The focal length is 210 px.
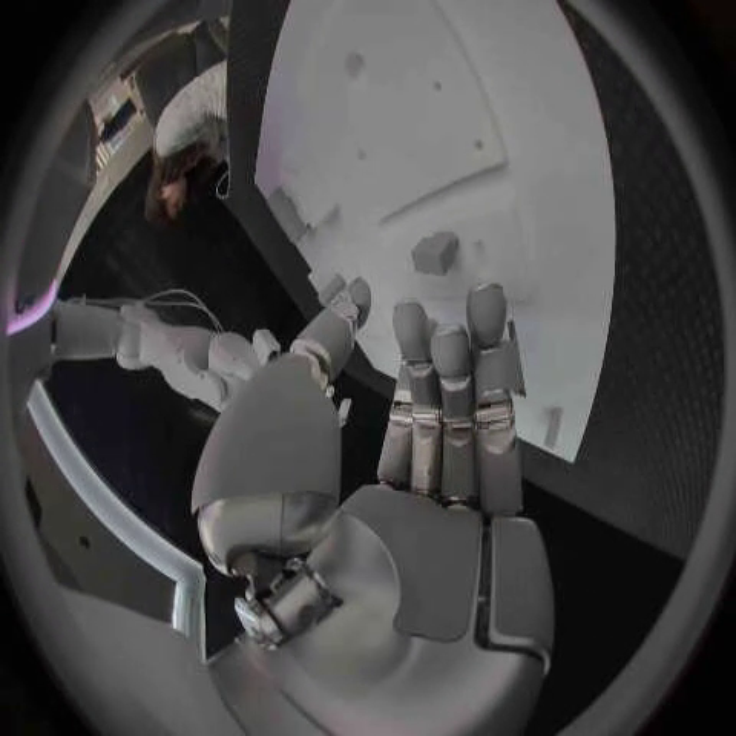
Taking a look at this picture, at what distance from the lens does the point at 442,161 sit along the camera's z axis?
3.50 inches

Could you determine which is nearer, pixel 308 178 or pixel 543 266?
pixel 543 266

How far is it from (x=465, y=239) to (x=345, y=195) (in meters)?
0.11

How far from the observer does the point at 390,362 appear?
1.190 feet

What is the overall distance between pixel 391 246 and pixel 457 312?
2.85 inches

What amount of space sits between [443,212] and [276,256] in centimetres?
47.0

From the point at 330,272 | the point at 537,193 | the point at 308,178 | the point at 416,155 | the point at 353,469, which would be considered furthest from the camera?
the point at 353,469

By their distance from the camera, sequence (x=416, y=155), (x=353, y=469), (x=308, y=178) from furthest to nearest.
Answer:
(x=353, y=469), (x=308, y=178), (x=416, y=155)

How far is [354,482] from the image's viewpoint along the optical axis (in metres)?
0.87

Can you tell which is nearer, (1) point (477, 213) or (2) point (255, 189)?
(1) point (477, 213)

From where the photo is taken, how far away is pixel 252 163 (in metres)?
0.24

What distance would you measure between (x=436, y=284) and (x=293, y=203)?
187 millimetres

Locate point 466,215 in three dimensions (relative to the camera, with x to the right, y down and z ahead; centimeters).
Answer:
(5.6, -7.2, 10.3)

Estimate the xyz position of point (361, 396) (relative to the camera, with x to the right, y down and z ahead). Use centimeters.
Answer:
(-6.1, 12.7, 121.9)

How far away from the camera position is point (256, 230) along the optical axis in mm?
439

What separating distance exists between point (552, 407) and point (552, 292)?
0.316 feet

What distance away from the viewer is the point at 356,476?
34.96 inches

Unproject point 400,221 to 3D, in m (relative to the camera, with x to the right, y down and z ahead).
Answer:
(0.023, -0.093, 0.148)

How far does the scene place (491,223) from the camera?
0.09 m

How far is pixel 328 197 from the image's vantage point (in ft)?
0.57

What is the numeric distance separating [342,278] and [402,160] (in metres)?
0.16

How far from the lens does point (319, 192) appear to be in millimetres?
175

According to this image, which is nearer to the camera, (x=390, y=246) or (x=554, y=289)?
(x=554, y=289)
